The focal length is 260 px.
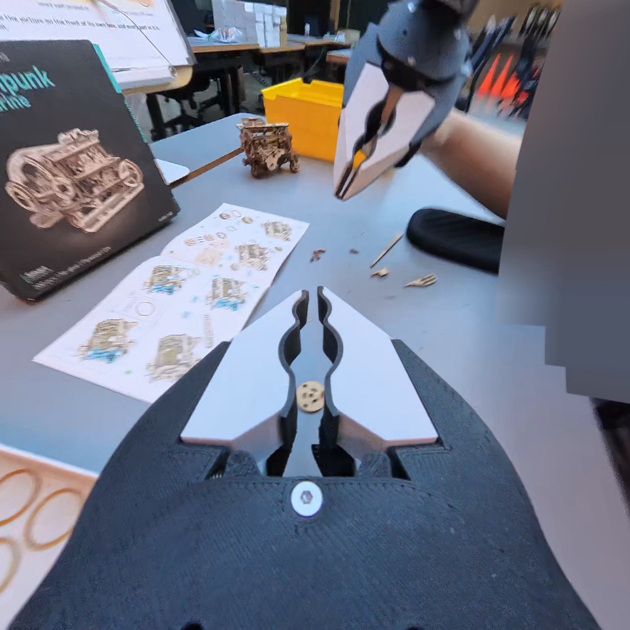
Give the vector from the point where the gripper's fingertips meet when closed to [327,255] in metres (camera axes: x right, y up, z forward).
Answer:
(0.018, 0.065, 0.200)

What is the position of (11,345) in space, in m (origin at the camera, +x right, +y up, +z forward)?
(-0.257, -0.026, 0.224)

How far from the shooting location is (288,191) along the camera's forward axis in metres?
0.470

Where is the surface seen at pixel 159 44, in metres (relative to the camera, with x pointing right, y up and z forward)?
(-0.213, 0.373, 0.364)

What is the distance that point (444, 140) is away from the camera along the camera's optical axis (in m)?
0.301

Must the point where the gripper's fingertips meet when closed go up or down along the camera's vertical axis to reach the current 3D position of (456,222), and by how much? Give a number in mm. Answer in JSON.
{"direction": "up", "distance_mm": 127}

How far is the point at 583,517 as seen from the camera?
0.598ft

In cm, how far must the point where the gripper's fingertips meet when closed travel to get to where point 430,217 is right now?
34.4

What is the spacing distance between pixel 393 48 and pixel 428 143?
118 millimetres

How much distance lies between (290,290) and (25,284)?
24.3cm

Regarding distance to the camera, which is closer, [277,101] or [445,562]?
[445,562]

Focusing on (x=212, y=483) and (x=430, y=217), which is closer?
(x=212, y=483)

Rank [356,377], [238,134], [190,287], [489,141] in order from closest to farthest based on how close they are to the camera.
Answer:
[356,377]
[190,287]
[489,141]
[238,134]

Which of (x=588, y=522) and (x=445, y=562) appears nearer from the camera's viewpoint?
(x=445, y=562)

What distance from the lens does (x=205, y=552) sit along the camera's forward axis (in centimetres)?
4.4

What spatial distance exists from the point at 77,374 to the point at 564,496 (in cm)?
37.9

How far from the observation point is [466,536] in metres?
0.045

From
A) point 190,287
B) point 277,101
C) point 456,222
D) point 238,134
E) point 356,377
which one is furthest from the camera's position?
point 238,134

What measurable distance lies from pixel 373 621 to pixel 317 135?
2.151ft

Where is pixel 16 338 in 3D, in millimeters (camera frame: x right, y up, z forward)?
(-258, -20, 228)

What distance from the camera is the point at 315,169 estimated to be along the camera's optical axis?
54.7cm

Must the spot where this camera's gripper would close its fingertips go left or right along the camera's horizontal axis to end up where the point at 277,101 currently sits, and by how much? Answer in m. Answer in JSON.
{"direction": "left", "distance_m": 0.074}

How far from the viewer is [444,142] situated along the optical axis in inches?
11.89

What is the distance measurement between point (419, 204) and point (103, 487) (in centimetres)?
54.4

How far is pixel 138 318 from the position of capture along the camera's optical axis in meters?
0.253

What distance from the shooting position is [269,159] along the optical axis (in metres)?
0.473

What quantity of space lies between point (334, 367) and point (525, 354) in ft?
0.923
